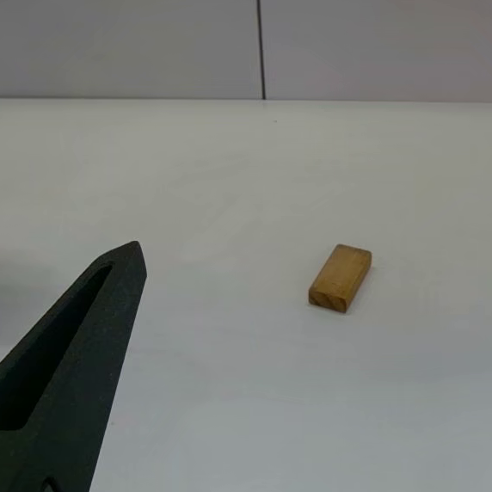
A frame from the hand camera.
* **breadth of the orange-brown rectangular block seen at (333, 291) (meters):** 0.029
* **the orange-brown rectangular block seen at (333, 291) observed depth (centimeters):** 36.8
